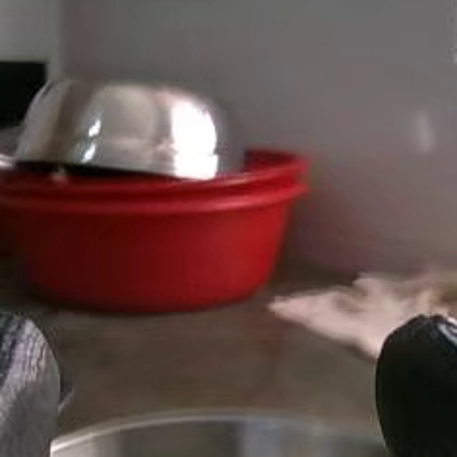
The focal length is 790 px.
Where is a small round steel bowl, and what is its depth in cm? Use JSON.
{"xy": [122, 126], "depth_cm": 62.6}
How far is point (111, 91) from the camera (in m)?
0.642
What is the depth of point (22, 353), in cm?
8.7
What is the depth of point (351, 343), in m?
0.540
